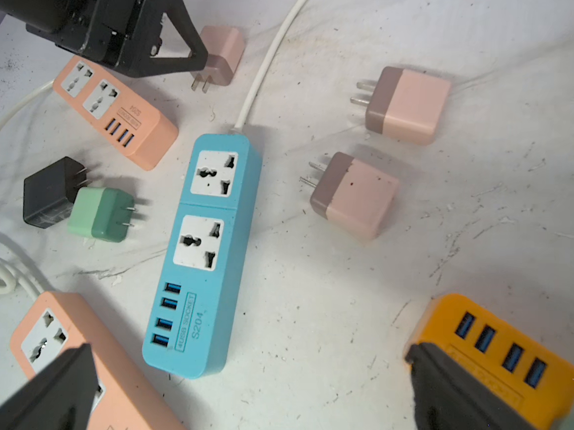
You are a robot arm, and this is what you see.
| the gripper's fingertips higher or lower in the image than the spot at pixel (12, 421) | higher |
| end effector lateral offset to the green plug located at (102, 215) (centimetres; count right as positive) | -12.3 |
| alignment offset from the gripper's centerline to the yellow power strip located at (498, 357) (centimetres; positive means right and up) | 12.2, -6.0 |
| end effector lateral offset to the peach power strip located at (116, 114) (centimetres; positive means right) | -12.5 |
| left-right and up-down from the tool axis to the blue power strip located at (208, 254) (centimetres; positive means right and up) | -2.9, -6.3 |
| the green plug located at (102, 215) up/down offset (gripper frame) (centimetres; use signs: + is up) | -6.7 |
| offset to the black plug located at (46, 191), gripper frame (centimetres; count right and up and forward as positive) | -19.1, -6.5, 21.0 |
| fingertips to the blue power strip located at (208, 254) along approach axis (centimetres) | 12.3 |
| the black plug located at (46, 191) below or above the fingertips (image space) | above |
